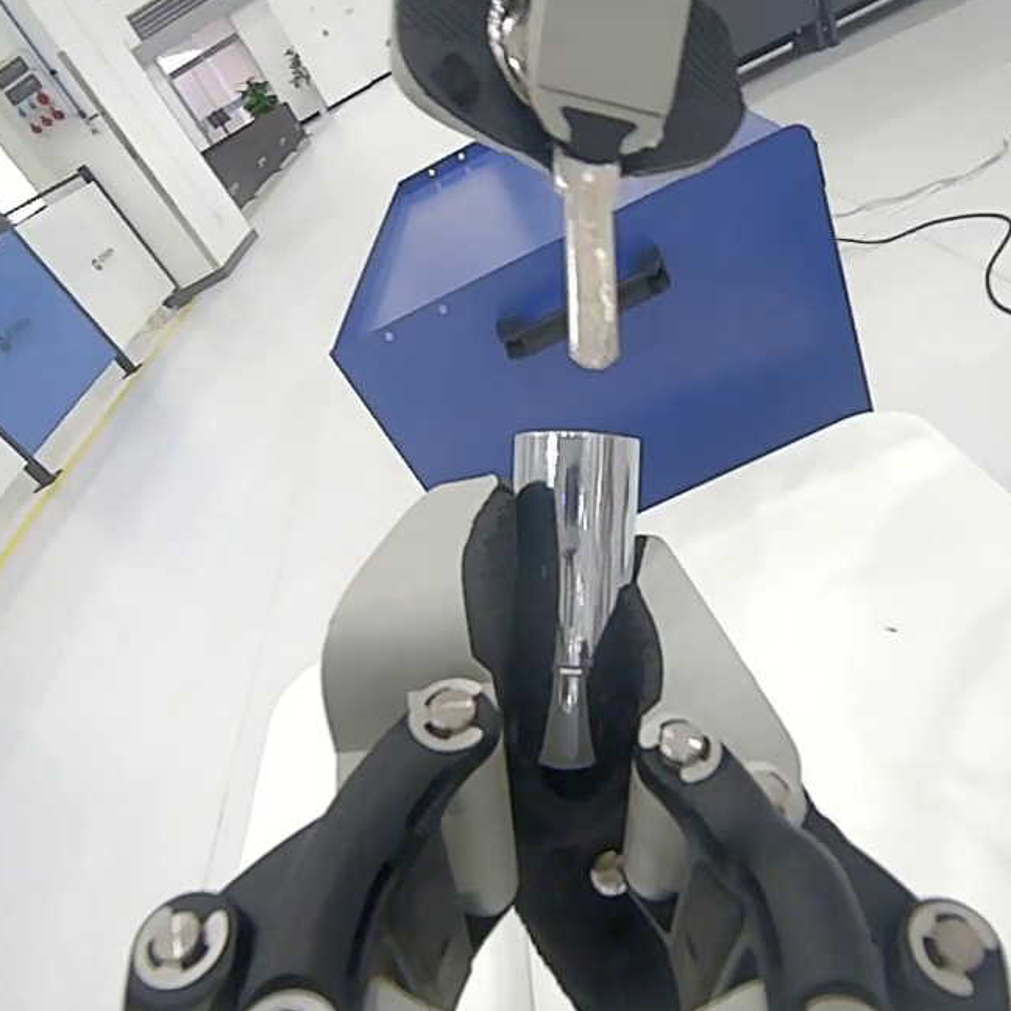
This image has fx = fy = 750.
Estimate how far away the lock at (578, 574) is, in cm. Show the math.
Real size: about 4.8 cm
Edges: (578, 432), (578, 768)
Apparent size = 768 - 432 = 336 px
Depth = focal length * real size / apparent size = 750 * 4.8 / 336 = 10.7 cm
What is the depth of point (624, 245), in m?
0.573
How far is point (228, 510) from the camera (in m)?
2.653
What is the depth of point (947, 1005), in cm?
6.7
